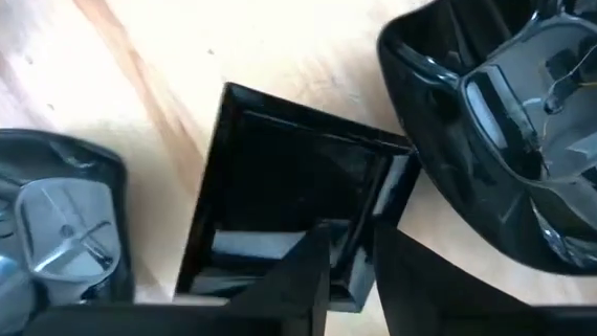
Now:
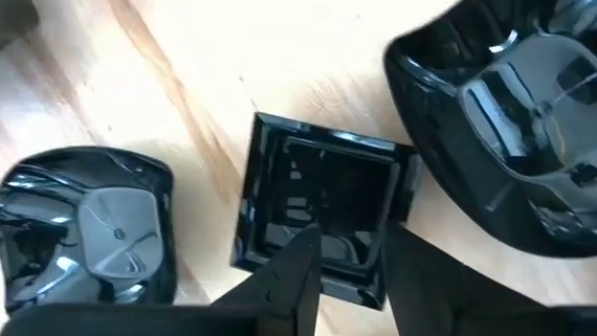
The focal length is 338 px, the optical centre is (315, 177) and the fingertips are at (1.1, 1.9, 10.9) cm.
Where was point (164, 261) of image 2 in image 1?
[121, 262]
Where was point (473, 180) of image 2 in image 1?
[475, 183]
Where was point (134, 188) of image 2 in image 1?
[81, 179]
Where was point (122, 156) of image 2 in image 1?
[62, 142]
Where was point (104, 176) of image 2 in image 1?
[43, 165]
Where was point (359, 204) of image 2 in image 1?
[342, 199]
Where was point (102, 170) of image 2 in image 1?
[40, 158]
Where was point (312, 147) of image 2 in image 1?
[292, 129]
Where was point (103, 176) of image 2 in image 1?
[41, 165]
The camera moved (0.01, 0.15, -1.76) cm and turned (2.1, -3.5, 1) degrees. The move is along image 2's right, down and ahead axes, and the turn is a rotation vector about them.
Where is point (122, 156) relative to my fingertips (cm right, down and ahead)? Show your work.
In image 1: (62, 142)
Lens distortion: small
Without the rotation = (62, 142) rotated by (-2.1, 3.5, -1) degrees = (93, 160)
Parallax in x = 93 - 122 = -29 px
Pixels from centre = 93 - 315 = -222 px
Depth = (focal length × move right - pixels from centre × move ahead) / parallax = (338 × 0.01 - (-222) × (-1.76)) / (-29) = (3.38 - 390.72) / (-29) = -387.34 / (-29) = 13.4 cm
Right of the camera ≈ -7.8 cm
Down from the camera ≈ -0.9 cm
From the fingertips = (right, down, depth) - fingertips = (-7.8, -0.9, 13.4) - (1.1, 1.9, 10.9) = (-8.9, -2.8, 2.5) cm
Between the fingers? no
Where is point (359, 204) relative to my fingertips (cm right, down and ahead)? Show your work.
In image 1: (342, 199)
Lens distortion: small
Without the rotation = (342, 199) rotated by (-2.1, 3.5, -1) degrees = (364, 211)
Parallax in y = 211 - 204 = 7 px, too small to triangulate
Depth ≈ 12.1 cm
Right of the camera = (x - centre x) × depth / focal length = (359 - 315) × 12.1 / 338 = 1.6 cm
Down from the camera = (y - centre y) × depth / focal length = (204 - 177) × 12.1 / 338 = 1.0 cm
From the fingertips = (right, down, depth) - fingertips = (1.6, 1.0, 12.1) - (1.1, 1.9, 10.9) = (0.5, -0.9, 1.2) cm
Between the fingers? maybe
